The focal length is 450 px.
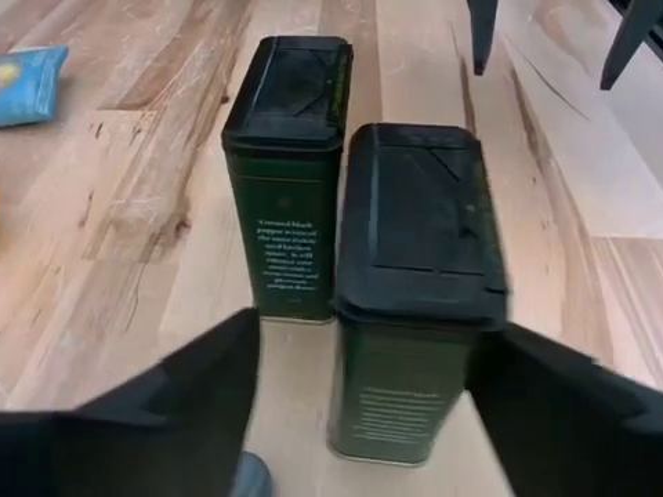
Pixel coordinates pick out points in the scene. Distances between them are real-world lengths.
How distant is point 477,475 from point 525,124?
213 mm

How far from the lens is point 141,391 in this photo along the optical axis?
0.06m

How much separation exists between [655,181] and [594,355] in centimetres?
12.7

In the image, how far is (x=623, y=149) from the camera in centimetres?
26.6

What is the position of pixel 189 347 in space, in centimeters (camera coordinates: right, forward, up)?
(-2.6, 8.0, -1.8)

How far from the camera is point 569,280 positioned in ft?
0.67

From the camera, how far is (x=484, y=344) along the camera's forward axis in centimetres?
8.5

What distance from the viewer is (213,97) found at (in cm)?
28.8

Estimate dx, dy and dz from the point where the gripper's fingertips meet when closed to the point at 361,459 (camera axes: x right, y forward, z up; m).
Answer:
(0.005, 0.037, -0.049)

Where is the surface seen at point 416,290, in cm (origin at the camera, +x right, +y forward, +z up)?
(1.5, 7.9, -0.7)

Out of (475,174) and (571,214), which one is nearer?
(475,174)

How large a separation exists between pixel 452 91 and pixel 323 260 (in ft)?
0.69

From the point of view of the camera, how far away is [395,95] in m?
0.30

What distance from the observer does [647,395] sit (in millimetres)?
66

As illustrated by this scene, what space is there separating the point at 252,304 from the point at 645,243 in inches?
7.39

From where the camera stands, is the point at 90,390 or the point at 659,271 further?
the point at 659,271

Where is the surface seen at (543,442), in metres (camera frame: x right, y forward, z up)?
(0.034, 0.074, -0.032)

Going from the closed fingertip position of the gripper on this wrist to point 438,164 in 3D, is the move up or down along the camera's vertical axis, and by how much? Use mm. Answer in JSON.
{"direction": "up", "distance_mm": 39}

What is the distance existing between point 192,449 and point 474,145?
0.09 m

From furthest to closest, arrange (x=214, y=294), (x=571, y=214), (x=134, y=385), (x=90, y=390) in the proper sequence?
(x=571, y=214) → (x=214, y=294) → (x=90, y=390) → (x=134, y=385)

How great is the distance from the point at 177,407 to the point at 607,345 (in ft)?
0.59

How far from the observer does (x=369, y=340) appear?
83 mm

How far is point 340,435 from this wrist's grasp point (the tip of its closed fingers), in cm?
3.6

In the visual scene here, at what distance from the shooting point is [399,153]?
104 mm

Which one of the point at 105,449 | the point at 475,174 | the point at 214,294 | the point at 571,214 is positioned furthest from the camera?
the point at 571,214

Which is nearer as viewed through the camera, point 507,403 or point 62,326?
point 507,403

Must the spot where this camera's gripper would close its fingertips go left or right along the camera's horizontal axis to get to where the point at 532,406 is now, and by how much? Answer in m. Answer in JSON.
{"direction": "right", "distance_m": 0.030}
